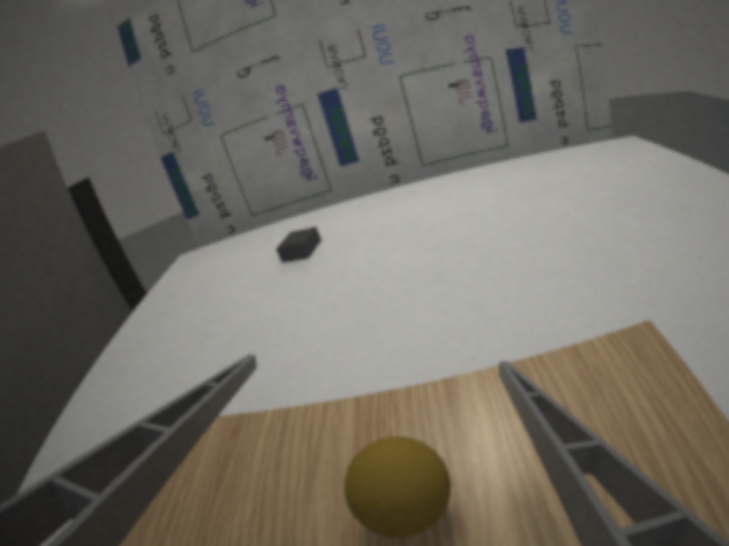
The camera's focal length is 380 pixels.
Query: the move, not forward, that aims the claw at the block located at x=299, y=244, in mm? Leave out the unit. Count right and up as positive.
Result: [-94, 23]
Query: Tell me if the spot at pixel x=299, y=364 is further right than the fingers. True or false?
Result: false
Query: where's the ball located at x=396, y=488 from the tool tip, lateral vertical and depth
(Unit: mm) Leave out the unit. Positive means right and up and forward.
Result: [8, -31, -30]
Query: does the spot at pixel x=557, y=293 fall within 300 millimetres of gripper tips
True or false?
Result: true
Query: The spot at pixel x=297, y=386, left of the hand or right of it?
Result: left
